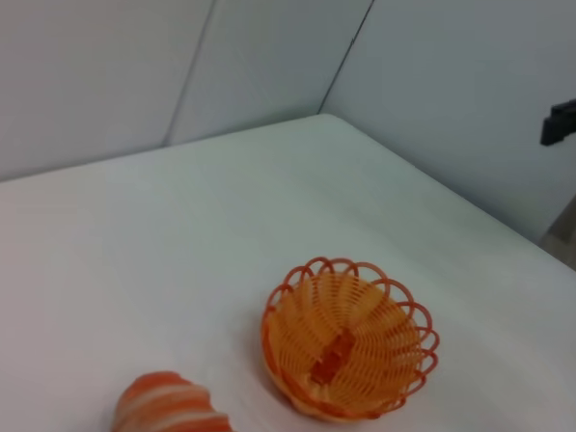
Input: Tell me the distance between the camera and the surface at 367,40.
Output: The depth is 95.3 cm.
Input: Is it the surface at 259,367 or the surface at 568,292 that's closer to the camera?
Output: The surface at 259,367, it seems.
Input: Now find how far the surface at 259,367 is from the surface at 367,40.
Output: About 66.1 cm, straight-line.
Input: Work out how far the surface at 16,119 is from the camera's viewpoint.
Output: Estimated at 47.5 cm.
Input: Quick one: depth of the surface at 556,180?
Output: Its depth is about 84.3 cm.
